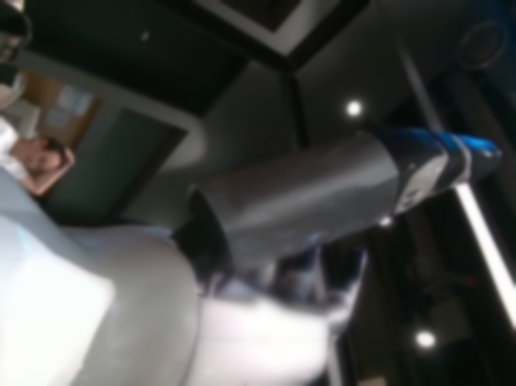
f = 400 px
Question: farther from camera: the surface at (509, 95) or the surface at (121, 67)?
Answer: The surface at (121, 67) sits farther back.

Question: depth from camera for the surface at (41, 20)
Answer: That's 3.08 meters.

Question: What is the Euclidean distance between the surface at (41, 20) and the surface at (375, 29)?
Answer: Around 2.61 meters, point to point.

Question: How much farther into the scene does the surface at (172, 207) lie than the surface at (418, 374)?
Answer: Approximately 2.05 meters.

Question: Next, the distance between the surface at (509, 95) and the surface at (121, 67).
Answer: ~3.19 meters

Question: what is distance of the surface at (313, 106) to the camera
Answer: Roughly 3.82 meters from the viewpoint.

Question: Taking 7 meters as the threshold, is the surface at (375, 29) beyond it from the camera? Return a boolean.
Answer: False

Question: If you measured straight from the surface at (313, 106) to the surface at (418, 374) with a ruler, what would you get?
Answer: That's roughly 2.49 meters.

